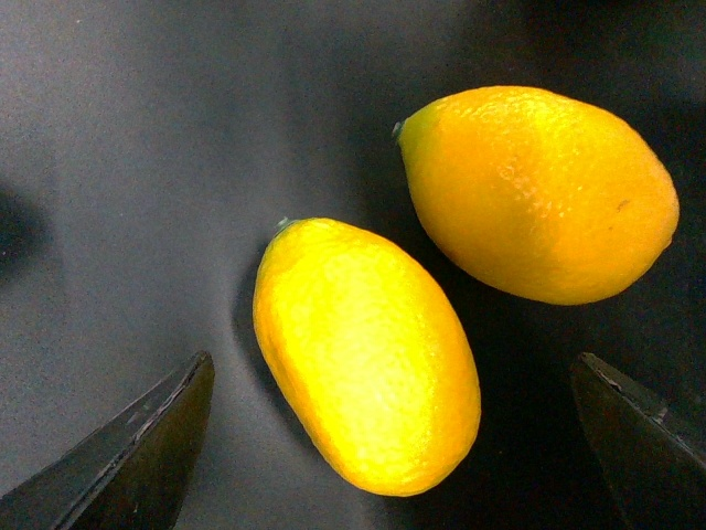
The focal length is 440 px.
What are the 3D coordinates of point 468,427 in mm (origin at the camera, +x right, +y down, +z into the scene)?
(30, 41, 113)

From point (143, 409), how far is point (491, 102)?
11.9cm

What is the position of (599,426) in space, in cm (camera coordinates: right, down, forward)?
(5.1, 3.2, 9.0)

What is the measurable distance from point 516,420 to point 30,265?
0.180m

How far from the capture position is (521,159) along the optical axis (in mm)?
119

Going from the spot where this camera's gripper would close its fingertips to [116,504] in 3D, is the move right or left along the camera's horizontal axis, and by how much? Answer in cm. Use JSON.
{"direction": "left", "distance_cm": 4.4}

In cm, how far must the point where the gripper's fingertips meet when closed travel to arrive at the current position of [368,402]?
1.0

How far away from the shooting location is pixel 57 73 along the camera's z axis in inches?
6.05

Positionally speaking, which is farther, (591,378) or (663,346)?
(663,346)

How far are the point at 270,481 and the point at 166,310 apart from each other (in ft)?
0.222

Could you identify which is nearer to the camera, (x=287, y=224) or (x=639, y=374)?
(x=287, y=224)

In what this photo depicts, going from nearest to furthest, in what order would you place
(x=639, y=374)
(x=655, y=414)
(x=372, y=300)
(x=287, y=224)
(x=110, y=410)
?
(x=655, y=414)
(x=372, y=300)
(x=110, y=410)
(x=287, y=224)
(x=639, y=374)

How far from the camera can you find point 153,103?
16.2 cm

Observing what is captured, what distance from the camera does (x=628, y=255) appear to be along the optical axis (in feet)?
0.389

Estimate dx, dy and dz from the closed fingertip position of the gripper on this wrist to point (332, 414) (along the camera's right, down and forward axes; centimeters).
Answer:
(-1.3, 1.2, 0.4)

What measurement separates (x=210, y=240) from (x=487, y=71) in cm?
15.2

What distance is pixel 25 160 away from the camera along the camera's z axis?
0.144 m

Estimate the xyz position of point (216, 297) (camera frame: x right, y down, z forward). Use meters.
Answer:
(-0.048, 0.010, 0.154)

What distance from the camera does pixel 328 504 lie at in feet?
0.491

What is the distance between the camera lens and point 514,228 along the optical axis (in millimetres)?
120

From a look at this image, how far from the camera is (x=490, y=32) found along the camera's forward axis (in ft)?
0.704

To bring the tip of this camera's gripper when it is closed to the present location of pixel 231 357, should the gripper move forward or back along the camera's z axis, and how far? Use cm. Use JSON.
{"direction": "forward", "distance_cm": 5.1}

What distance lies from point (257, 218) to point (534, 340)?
121 millimetres

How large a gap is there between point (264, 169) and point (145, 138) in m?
0.044

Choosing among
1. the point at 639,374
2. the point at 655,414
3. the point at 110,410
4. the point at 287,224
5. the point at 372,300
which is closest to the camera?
the point at 655,414

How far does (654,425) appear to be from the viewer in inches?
2.97
